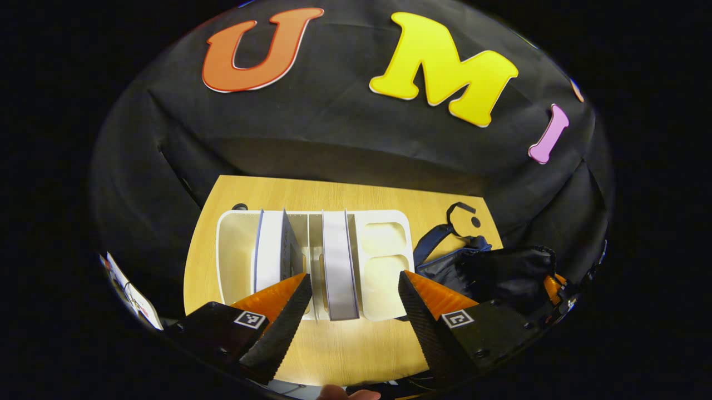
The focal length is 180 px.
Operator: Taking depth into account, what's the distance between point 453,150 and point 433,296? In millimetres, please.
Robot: 469mm
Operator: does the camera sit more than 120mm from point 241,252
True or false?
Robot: True
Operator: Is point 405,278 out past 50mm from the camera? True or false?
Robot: True
